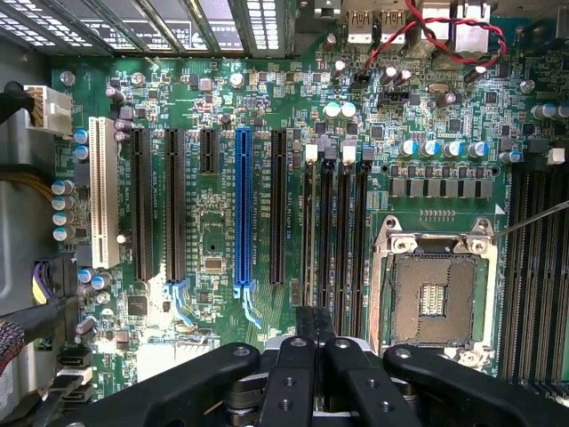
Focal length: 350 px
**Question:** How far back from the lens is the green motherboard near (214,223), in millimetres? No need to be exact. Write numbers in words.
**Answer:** two hundred eleven millimetres

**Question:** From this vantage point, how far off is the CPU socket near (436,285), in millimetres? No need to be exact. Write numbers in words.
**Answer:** two hundred twelve millimetres

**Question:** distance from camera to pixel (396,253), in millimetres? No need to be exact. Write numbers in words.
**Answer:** two hundred ten millimetres

